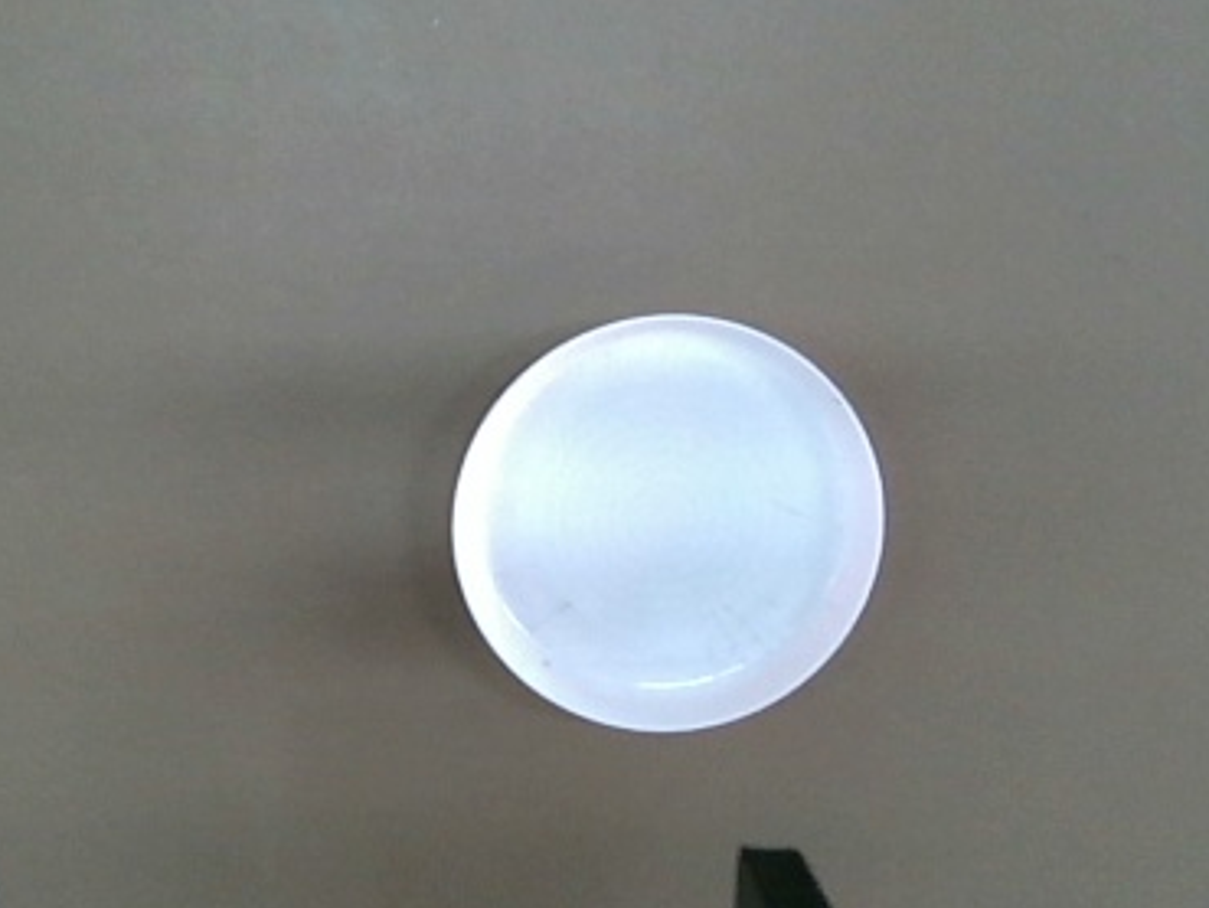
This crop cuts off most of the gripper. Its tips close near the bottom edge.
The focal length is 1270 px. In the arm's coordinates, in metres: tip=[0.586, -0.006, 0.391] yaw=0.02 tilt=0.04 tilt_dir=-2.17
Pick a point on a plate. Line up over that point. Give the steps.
Plate: at (671, 507)
Spot straight below the gripper: (444, 420)
Offset right in the image: about 0.099 m
Offset up in the image: about -0.040 m
Image right, in the arm's axes = (cos(yaw), sin(yaw)) = (cos(0.02), sin(0.02)) = (1.000, 0.020)
Image up, in the arm's axes = (-sin(yaw), cos(yaw)) = (-0.020, 1.000)
Move = offset right * image right + offset up * image up = 0.099 * (1.000, 0.020) + (-0.040) * (-0.020, 1.000) = (0.100, -0.038) m
Target = tip + move = (0.586, -0.006) + (0.100, -0.038) = (0.686, -0.044) m
Length of the move = sqrt(0.100^2 + (-0.038)^2) = 0.107 m
Lined up before moving (within 0.02 m)? 0.107 >= 0.02, so no
